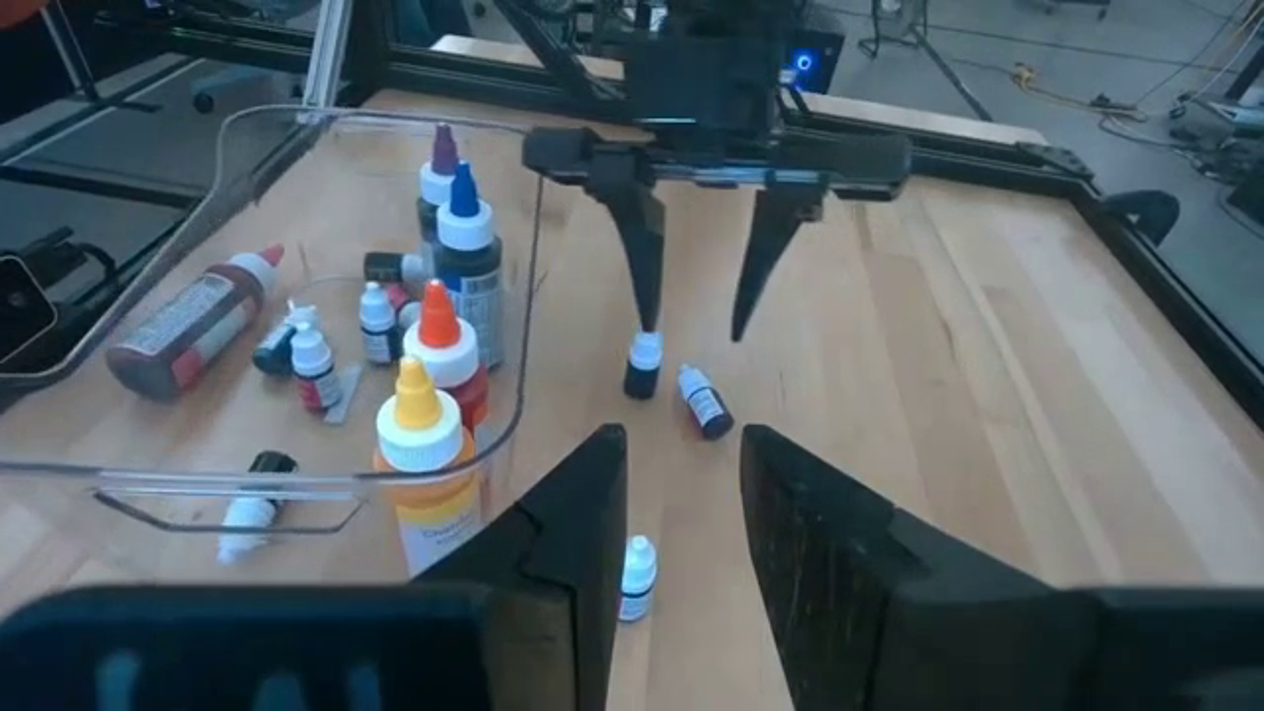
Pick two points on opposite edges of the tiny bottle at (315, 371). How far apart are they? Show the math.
True size ≈ 4.5 cm
Endpoints: (302, 323), (325, 408)
Apparent size = √((325 - 302)² + (408 - 323)²) = 88 px
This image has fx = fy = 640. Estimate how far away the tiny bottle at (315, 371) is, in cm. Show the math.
Depth = focal length × true size / apparent size = 640 × 4.5 / 88 = 32.7 cm
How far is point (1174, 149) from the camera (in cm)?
316.9
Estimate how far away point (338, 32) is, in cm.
58.3
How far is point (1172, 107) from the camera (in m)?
3.330
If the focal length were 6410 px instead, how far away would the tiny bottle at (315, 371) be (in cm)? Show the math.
Depth = focal length × true size / apparent size = 6410 × 4.5 / 88 = 327.8 cm
